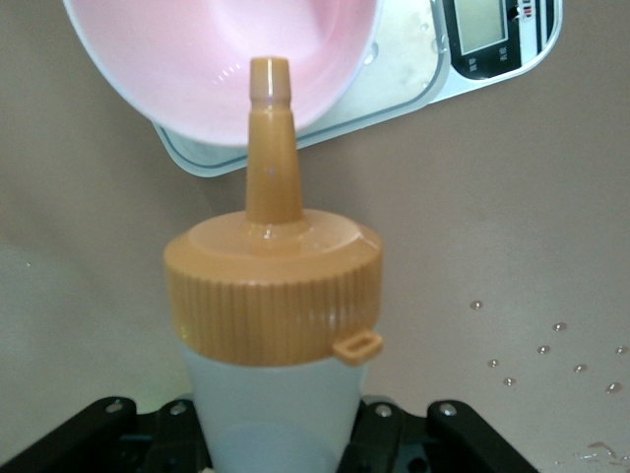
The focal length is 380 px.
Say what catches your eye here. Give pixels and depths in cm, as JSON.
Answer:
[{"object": "ribbed orange nozzle cap", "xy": [274, 287], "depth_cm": 6.7}]

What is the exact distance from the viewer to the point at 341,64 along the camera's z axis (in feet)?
0.378

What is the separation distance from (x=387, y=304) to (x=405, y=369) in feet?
0.243

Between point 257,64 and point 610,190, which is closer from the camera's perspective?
point 257,64

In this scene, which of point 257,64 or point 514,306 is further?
point 514,306

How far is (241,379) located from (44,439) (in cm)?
6.9

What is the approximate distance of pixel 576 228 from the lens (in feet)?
0.815

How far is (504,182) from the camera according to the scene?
0.235 metres

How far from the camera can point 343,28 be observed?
143 mm

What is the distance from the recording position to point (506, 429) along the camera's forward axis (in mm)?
362

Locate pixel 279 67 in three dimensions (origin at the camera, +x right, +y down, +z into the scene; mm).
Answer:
(-9, -41, 91)

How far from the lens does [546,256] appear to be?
0.856 feet

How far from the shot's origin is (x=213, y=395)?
8.3 centimetres

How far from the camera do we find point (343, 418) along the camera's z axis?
0.085 metres

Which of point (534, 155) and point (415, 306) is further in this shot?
point (415, 306)

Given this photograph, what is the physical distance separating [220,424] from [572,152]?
0.239 meters

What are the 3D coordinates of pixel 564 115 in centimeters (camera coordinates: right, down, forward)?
(13.9, -6.9, 21.3)

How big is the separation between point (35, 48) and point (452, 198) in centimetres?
25.8
